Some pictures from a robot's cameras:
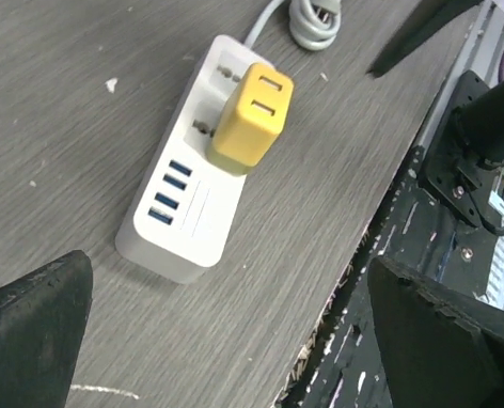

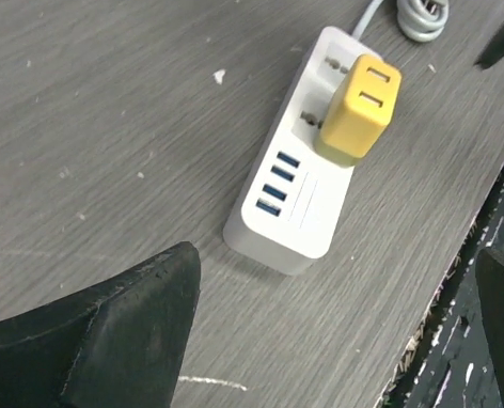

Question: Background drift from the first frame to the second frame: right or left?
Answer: right

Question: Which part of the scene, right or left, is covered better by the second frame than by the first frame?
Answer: left

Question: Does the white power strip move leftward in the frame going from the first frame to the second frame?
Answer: no

